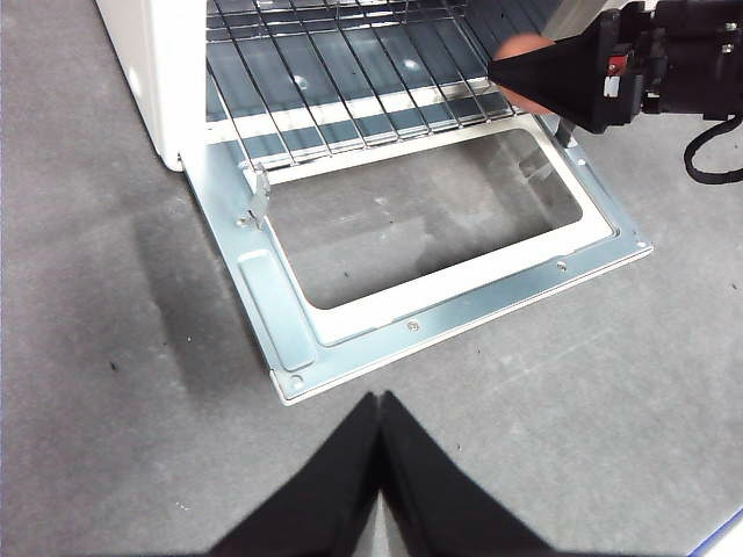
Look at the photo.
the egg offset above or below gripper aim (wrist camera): 0.10 m up.
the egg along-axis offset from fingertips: 0.30 m.
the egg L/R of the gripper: Right.
